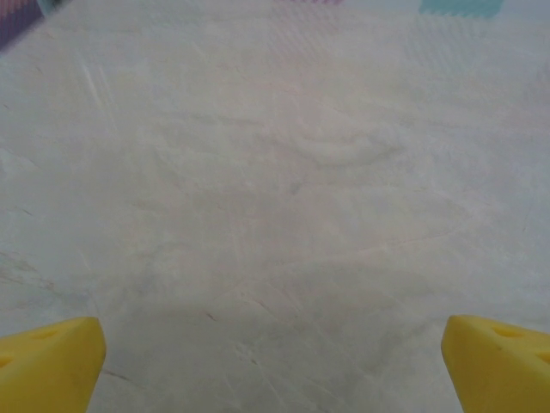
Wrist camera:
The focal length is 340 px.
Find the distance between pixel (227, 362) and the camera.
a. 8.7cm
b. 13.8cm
b.
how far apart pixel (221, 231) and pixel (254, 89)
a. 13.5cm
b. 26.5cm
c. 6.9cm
a.
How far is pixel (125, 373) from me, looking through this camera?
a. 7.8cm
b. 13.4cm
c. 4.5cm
b.
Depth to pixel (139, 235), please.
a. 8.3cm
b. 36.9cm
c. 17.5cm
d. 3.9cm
c.
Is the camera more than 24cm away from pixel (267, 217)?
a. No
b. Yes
a.
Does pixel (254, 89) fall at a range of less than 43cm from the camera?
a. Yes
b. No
a.
